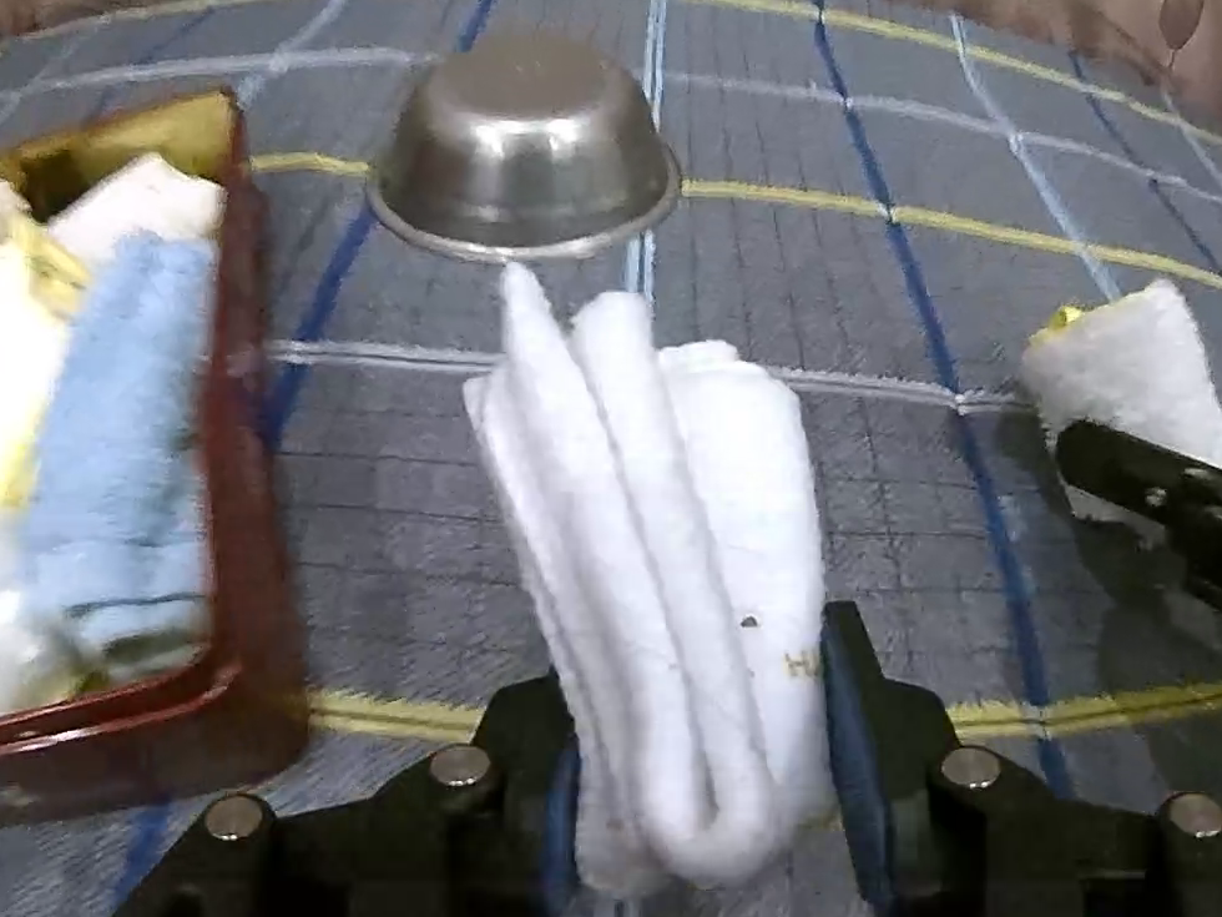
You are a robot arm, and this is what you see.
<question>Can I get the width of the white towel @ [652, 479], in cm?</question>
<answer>4.3 centimeters</answer>
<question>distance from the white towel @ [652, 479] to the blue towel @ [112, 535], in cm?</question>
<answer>11.0 centimeters</answer>
